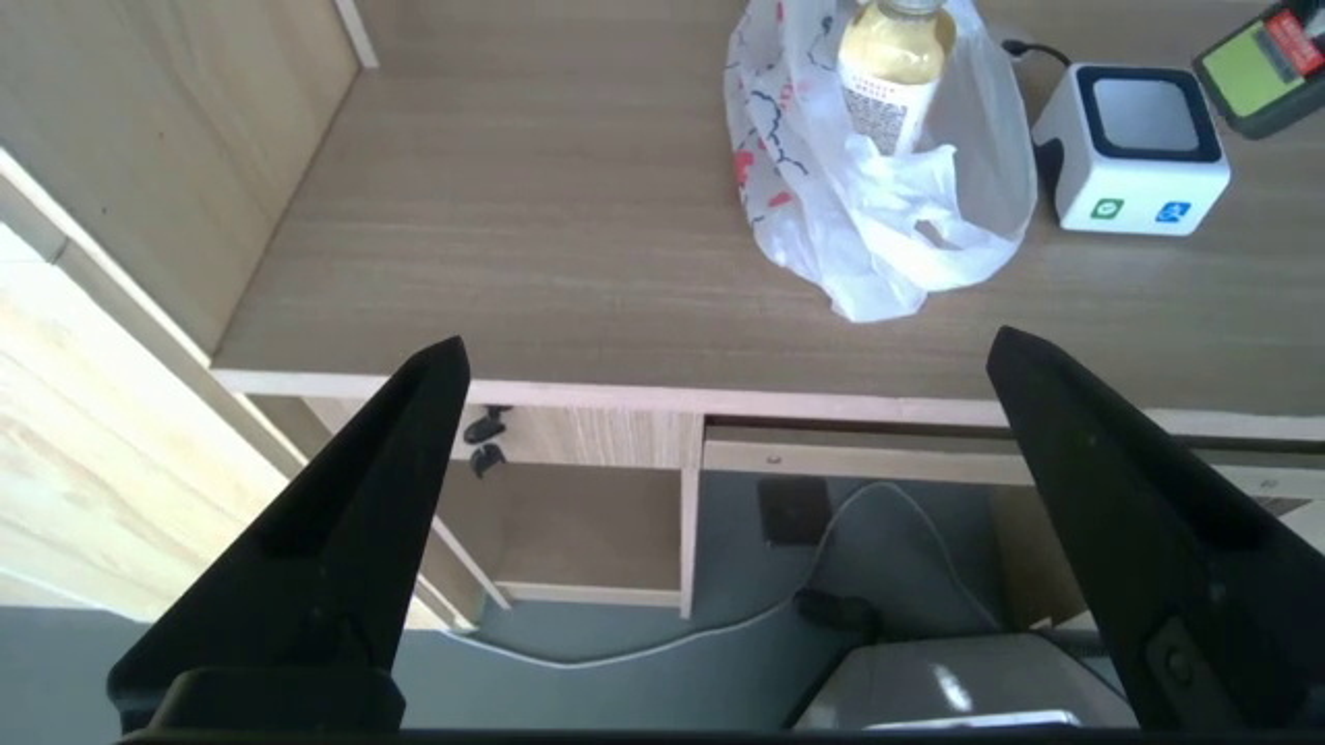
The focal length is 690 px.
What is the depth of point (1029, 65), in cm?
60.5
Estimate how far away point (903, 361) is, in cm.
42.7
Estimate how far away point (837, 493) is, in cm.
112.0
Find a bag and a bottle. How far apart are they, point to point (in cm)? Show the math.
Bag: at (895, 228), depth ≈ 35.6 cm
Bottle: at (895, 54), depth ≈ 37.8 cm
Offset across the image ≈ 10.3 cm
Depth offset = 37.8 − 35.6 = 2.2 cm
Total distance = √(offset across the image² + depth offset²) = √(10.3² + 2.2²) = 10.5 cm
